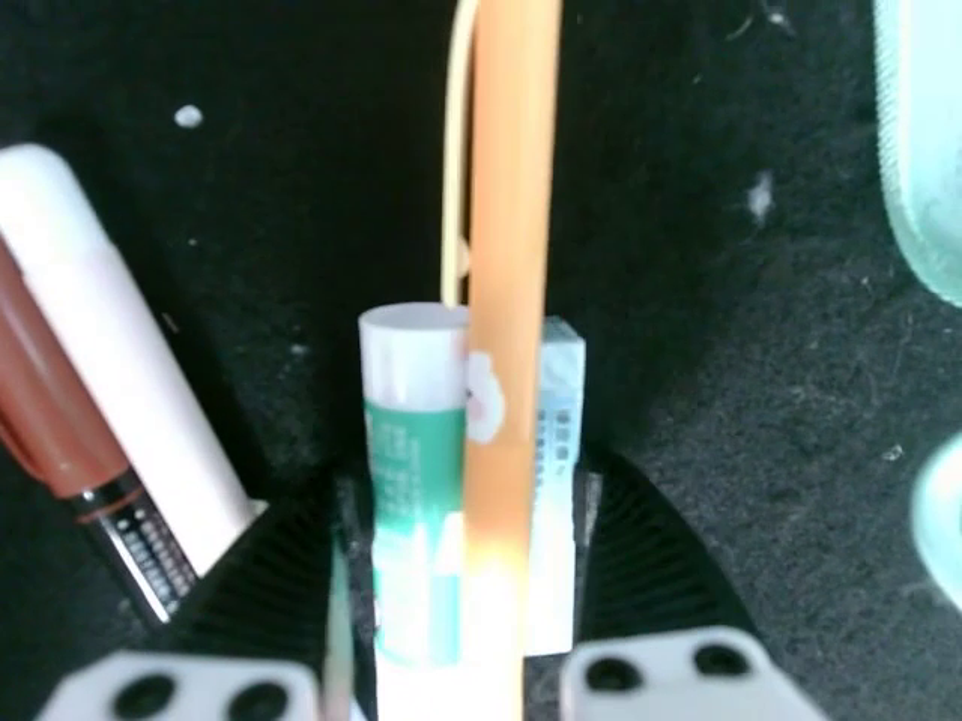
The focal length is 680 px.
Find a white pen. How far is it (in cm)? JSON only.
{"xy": [113, 361], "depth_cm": 11.4}
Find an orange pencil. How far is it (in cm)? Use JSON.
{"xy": [511, 271], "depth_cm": 10.4}
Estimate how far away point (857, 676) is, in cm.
17.6
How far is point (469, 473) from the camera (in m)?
0.11
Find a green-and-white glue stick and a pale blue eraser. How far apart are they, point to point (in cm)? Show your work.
Green-and-white glue stick: at (409, 496), depth ≈ 11.3 cm
Pale blue eraser: at (564, 451), depth ≈ 12.1 cm
Difference across the image ≈ 2.8 cm
Depth difference = 12.1 - 11.3 = 0.8 cm
Total distance = √(difference across the image² + depth difference²) = √(2.8² + 0.8²) = 2.9 cm
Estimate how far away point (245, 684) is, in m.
0.07
